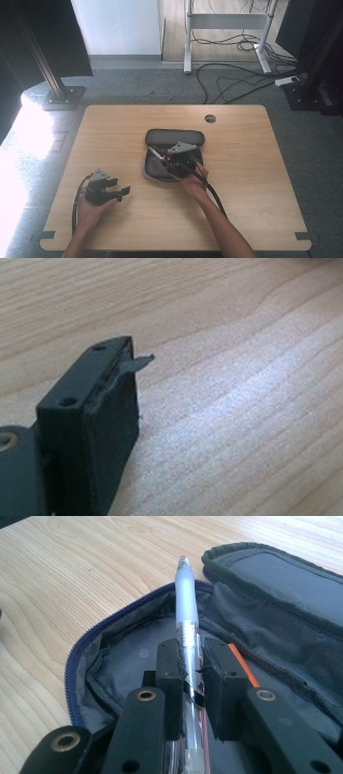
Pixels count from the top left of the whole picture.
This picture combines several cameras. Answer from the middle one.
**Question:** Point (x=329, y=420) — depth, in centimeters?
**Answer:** 12.4

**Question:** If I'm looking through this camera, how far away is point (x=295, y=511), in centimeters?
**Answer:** 11.0

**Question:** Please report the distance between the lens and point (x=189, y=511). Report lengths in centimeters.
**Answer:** 10.8

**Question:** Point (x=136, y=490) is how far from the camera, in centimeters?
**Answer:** 11.0

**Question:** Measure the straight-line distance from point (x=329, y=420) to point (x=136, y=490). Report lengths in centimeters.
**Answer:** 6.3

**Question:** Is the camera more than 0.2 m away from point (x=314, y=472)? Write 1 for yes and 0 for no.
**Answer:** 0

